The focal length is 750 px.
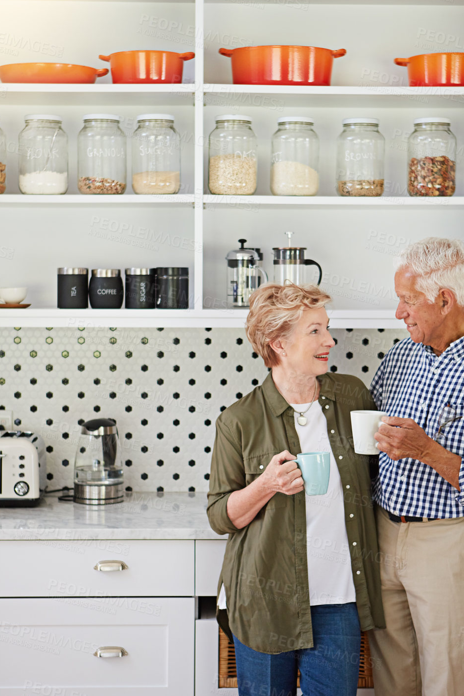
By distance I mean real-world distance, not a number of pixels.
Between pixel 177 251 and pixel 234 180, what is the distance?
37 centimetres

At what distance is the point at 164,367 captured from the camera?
2603 millimetres

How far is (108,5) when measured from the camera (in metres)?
2.51

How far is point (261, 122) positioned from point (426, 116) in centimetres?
56

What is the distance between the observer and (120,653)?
2.13 metres

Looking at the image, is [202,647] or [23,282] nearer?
[202,647]

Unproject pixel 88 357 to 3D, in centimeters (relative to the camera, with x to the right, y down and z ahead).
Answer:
(-49, 3, 260)

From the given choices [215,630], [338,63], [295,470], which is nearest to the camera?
[295,470]

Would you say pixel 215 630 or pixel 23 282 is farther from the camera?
pixel 23 282

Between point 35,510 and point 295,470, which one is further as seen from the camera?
point 35,510

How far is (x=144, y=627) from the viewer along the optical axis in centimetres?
214

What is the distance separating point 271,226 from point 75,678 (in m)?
1.51

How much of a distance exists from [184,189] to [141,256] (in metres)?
0.27

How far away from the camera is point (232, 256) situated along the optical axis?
7.85 ft

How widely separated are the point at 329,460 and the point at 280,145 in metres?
1.13

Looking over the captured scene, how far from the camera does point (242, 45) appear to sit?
2.51 meters

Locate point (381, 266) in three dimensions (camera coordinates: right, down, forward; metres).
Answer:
(0.51, -0.28, 2.57)

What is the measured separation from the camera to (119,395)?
2.60 metres

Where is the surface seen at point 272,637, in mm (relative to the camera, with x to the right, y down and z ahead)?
(95, 672, 1756)

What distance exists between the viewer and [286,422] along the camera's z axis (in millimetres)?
1856

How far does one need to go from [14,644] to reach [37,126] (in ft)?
5.02

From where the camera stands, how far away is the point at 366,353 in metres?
2.59

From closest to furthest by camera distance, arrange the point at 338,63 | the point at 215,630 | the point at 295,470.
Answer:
1. the point at 295,470
2. the point at 215,630
3. the point at 338,63
